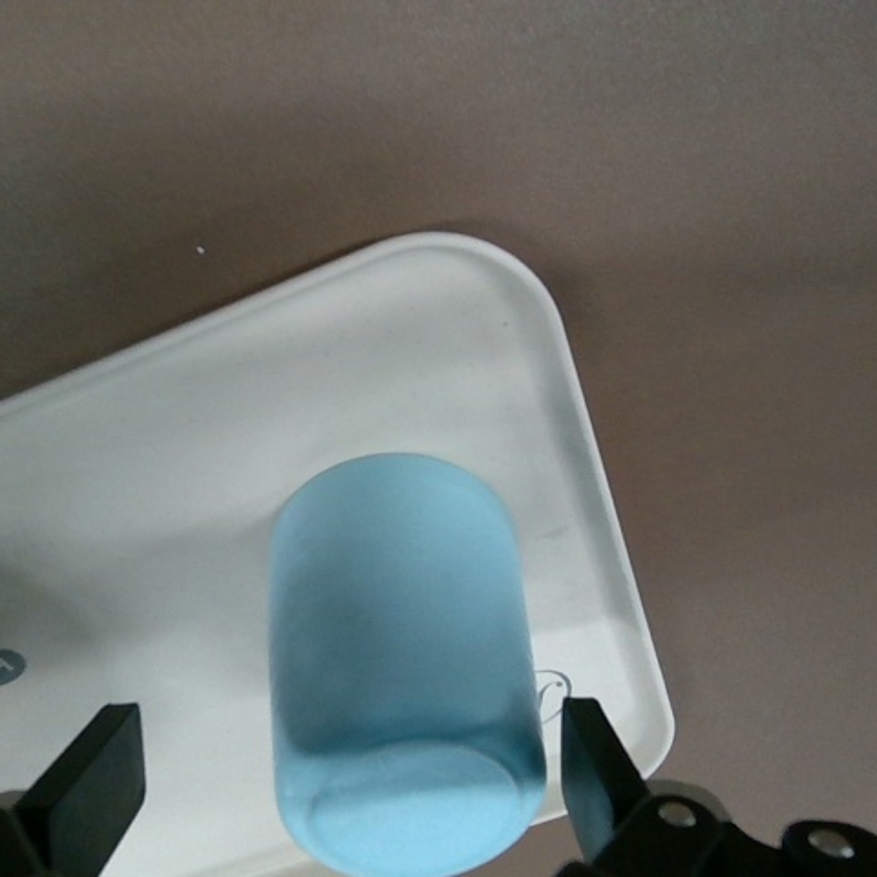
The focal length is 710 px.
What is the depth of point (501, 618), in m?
0.17
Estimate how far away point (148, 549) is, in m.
0.21
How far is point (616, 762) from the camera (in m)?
0.12
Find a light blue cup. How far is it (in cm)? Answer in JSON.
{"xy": [408, 757], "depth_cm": 13.5}
